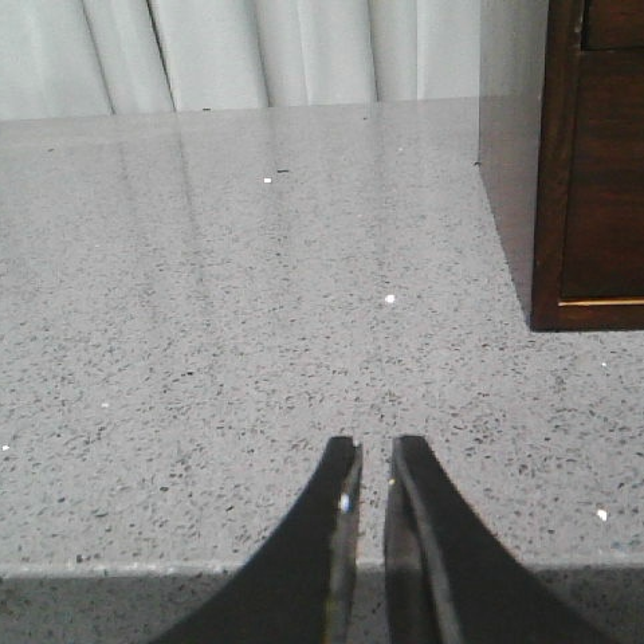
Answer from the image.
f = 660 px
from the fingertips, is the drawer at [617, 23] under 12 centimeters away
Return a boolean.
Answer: False
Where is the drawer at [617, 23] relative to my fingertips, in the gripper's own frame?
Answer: 8.6 centimeters right, 7.9 centimeters up and 14.9 centimeters forward
